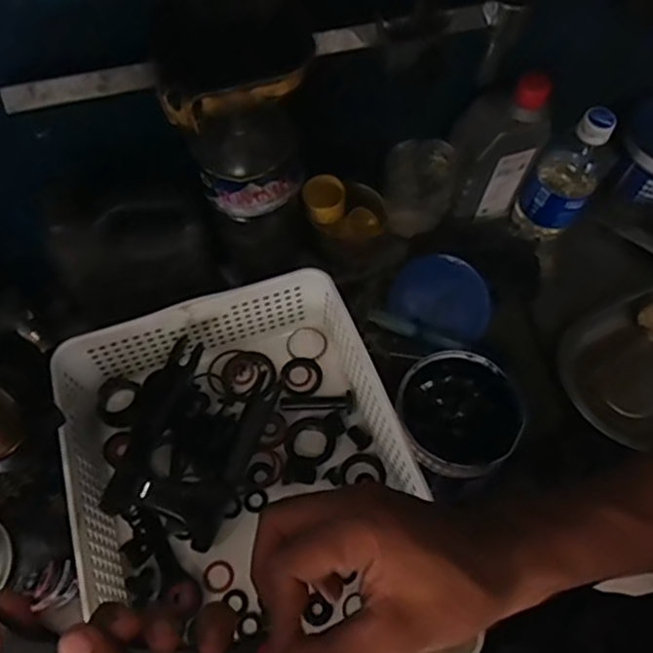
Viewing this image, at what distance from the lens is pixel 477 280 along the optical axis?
626mm

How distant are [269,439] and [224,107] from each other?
30.0 cm

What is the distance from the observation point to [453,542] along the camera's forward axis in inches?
11.71

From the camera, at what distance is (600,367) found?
63.3cm

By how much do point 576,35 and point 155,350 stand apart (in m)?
0.457

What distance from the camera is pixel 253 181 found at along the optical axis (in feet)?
1.463

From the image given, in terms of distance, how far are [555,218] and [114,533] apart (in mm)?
519

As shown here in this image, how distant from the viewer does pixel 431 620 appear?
28.8 cm

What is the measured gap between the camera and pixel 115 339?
1.766 feet

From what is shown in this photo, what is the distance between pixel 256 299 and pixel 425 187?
243 mm

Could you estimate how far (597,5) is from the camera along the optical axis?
0.507m

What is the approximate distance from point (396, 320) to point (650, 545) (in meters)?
0.321

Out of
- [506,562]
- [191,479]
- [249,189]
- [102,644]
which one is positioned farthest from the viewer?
[191,479]

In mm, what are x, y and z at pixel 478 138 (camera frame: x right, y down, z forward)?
(141, -175, 579)

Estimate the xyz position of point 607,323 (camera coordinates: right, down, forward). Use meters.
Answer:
(0.299, -0.004, 0.660)

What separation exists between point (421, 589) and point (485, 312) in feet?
1.225

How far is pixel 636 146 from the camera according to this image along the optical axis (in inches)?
25.69

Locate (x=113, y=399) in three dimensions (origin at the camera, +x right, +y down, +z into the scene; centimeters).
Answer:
(-19.8, 6.8, 57.8)

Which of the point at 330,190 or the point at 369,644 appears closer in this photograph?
the point at 369,644

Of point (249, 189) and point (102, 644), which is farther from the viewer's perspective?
point (249, 189)

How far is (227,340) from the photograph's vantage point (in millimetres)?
591

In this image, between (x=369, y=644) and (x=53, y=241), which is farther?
(x=53, y=241)

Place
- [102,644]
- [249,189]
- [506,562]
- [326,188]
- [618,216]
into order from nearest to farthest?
[102,644]
[506,562]
[249,189]
[326,188]
[618,216]
